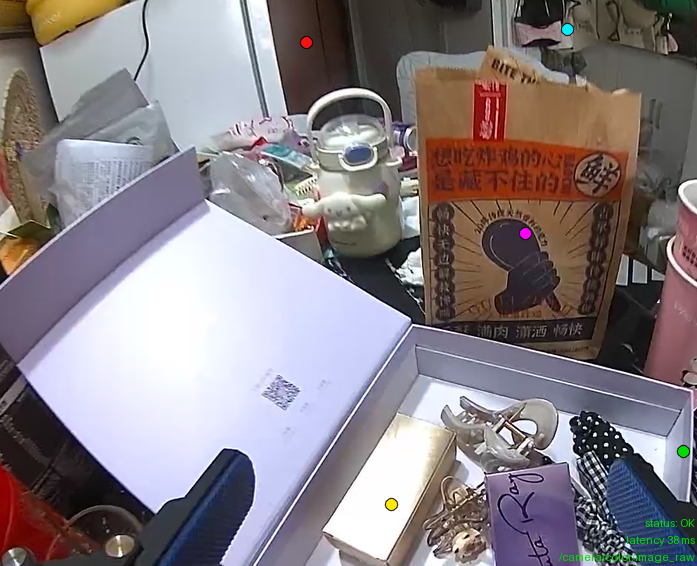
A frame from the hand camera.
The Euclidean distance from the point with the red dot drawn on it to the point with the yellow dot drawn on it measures 383 cm.
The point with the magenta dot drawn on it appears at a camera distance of 28 cm.
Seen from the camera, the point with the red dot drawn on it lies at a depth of 333 cm.
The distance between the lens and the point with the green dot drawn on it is 20 cm.
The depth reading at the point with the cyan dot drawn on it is 148 cm.
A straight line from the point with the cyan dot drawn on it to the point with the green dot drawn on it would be 192 cm long.
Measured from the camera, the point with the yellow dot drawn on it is 23 cm away.
